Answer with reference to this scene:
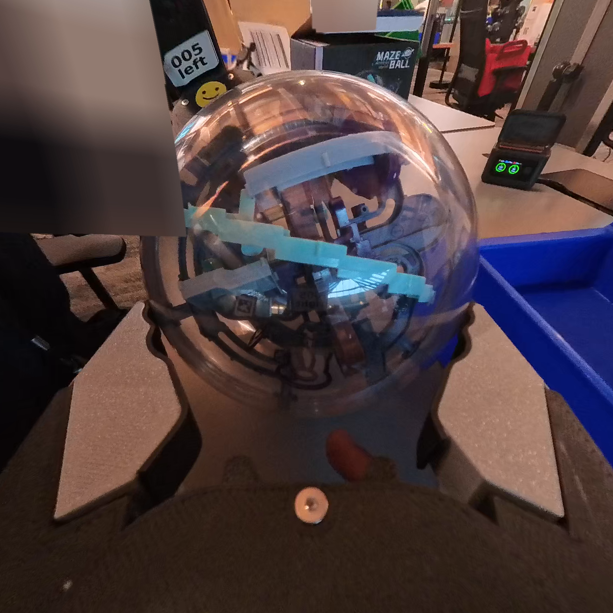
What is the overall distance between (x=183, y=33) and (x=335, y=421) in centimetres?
27.5

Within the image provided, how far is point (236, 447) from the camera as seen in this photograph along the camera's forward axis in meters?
0.178

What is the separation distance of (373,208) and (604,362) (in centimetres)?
25.3

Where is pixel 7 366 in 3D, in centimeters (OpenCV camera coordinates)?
(-25.8, 5.3, 24.2)

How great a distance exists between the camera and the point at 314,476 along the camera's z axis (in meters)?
0.165

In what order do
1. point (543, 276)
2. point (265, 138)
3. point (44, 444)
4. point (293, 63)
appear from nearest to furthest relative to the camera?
point (44, 444)
point (265, 138)
point (543, 276)
point (293, 63)

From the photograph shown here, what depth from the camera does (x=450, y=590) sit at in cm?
3.9

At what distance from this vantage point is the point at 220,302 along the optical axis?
101 millimetres

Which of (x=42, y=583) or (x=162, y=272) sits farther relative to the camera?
(x=162, y=272)

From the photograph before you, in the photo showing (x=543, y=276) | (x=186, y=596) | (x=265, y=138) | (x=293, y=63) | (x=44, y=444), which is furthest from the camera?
(x=293, y=63)

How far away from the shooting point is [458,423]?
0.221 feet

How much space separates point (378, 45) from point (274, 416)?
1.795 feet

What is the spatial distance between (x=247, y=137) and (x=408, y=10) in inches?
20.37

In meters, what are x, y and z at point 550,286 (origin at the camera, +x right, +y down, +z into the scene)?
(0.246, -0.019, 0.276)

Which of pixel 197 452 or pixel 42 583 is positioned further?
pixel 197 452

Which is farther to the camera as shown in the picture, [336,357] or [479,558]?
[336,357]

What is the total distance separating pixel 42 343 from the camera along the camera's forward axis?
27.3 centimetres

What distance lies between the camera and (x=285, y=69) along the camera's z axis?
48.76 inches

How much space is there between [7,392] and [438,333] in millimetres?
342

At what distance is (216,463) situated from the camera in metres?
0.172

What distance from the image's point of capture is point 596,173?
0.474 m

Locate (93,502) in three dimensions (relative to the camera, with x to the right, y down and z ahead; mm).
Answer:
(-41, 38, 53)

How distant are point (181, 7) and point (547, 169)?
59.8cm
